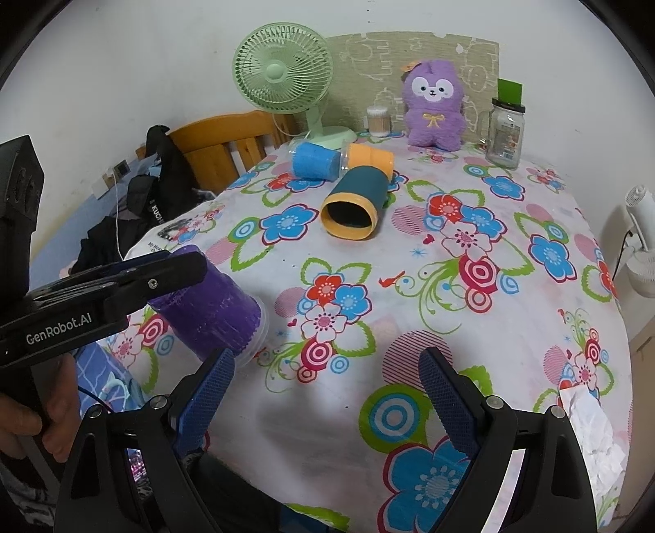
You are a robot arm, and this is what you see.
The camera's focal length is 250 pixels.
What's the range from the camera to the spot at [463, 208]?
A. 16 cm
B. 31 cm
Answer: B
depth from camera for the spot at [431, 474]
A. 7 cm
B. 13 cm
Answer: B
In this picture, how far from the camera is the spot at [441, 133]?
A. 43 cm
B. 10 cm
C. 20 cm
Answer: A
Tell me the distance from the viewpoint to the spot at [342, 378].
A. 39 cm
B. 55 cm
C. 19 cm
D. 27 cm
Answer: C
